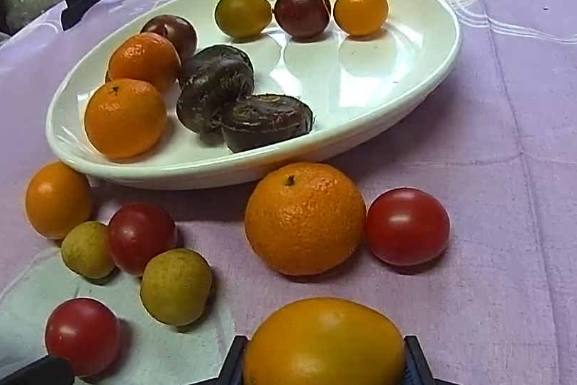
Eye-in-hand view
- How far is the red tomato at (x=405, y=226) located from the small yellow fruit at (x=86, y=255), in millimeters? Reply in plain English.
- It comes to 131 mm.
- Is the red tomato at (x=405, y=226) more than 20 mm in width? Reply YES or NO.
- YES.
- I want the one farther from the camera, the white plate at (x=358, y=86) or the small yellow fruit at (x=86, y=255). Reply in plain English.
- The white plate, by depth.
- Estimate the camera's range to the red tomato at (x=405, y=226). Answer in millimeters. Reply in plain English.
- It's about 148 mm away.
